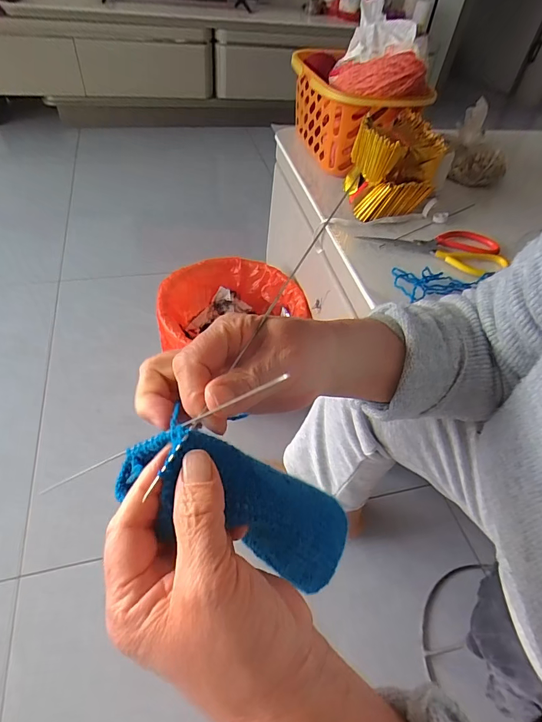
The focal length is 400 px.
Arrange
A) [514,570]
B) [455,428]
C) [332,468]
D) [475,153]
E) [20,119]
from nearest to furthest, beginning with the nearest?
[514,570] < [455,428] < [332,468] < [475,153] < [20,119]

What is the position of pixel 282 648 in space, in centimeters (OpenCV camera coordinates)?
(0.5, 11.6, 16.2)

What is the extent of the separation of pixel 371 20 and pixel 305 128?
212mm

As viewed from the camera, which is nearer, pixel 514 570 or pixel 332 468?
pixel 514 570

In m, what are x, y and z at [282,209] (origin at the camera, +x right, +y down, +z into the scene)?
(0.030, -0.390, 1.040)

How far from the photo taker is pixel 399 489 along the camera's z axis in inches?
33.23

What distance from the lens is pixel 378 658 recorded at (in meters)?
0.640

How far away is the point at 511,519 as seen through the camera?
11.55 inches

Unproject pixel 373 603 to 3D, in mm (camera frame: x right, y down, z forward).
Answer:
(176, 419, 694)

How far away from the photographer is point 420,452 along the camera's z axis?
1.476ft

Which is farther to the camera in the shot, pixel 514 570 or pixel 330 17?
pixel 330 17

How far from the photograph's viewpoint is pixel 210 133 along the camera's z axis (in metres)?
2.073

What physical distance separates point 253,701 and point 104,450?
2.620 feet

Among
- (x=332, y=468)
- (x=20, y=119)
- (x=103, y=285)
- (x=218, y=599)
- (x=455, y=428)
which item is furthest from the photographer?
(x=20, y=119)

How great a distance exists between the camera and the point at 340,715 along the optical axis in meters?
0.161

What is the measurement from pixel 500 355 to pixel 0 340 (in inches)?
44.96

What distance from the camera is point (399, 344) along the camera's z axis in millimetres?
308

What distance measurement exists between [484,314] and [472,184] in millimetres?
613

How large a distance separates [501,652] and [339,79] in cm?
89.6

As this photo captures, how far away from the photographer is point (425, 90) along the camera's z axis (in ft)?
2.348

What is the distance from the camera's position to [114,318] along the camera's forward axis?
1.115 metres

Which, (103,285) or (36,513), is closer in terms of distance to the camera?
(36,513)

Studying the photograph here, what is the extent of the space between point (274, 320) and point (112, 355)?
2.876ft
